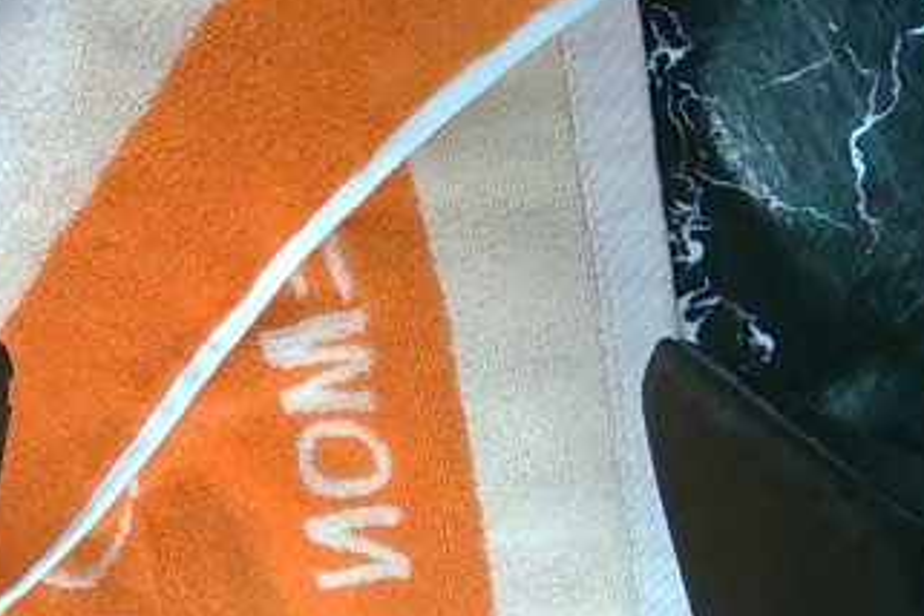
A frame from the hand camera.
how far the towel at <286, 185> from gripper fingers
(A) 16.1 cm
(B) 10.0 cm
(B) 10.0 cm
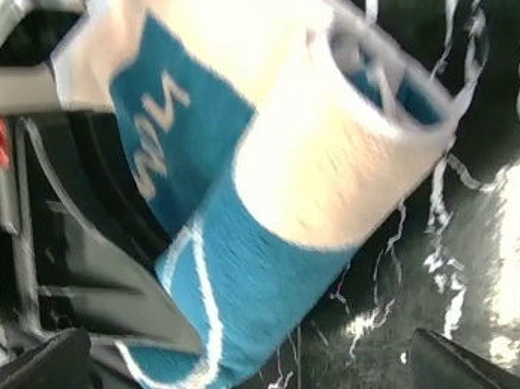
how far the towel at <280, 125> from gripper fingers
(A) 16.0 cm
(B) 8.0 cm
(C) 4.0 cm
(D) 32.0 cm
(B) 8.0 cm
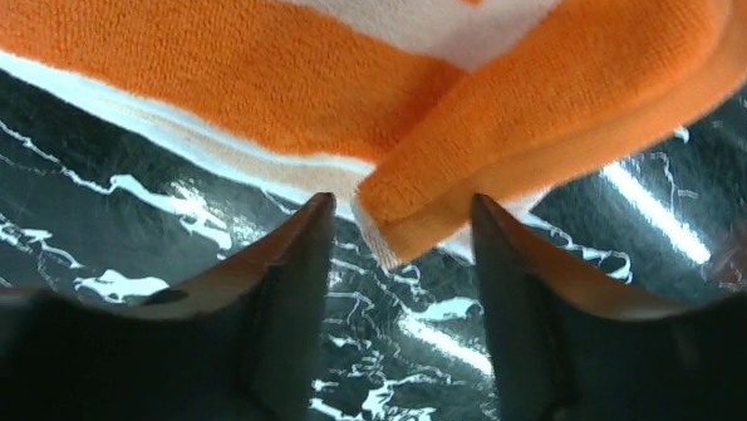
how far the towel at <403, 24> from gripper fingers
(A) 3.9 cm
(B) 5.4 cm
(B) 5.4 cm
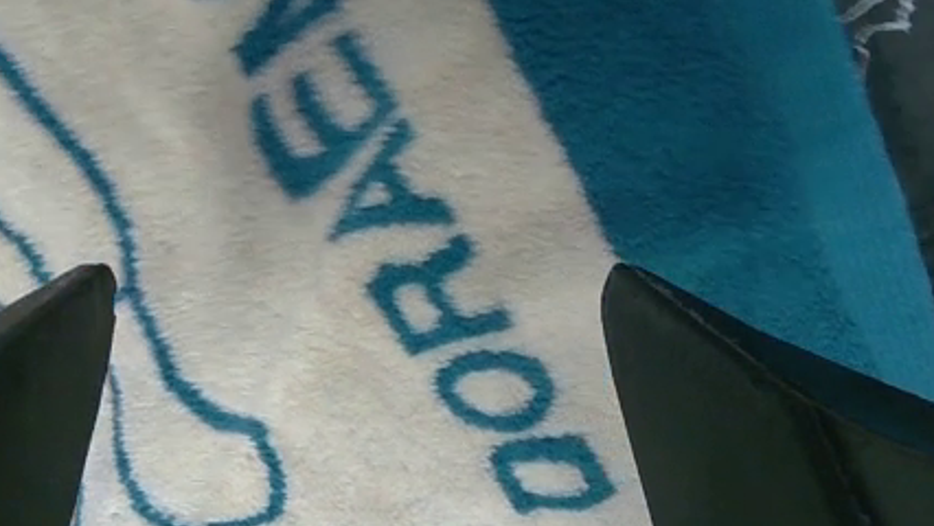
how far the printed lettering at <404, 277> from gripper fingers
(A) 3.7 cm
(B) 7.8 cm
(A) 3.7 cm
